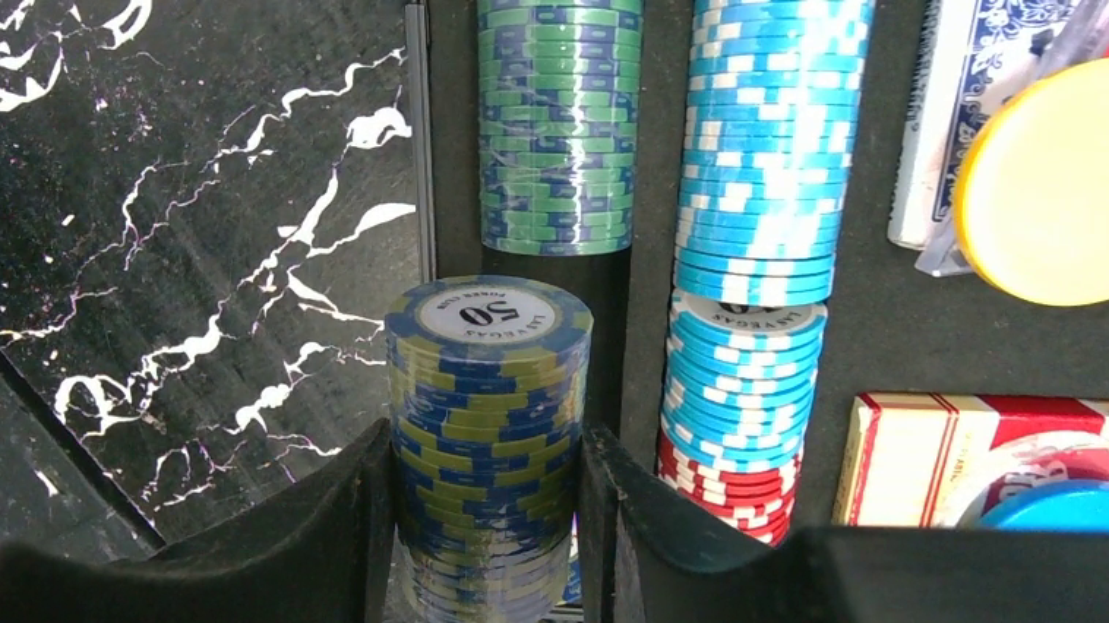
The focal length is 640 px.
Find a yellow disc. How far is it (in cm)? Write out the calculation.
Location: (1048, 196)
Edge pixels: (1047, 79), (1047, 304)
Size in pixels = 304 − 79 = 225 px
True size ≈ 4.7 cm
Depth = focal length × true size ÷ size in pixels = 640 × 4.7 ÷ 225 = 13.4 cm
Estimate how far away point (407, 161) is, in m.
0.215
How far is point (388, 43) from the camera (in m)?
0.203
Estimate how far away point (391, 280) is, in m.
0.229
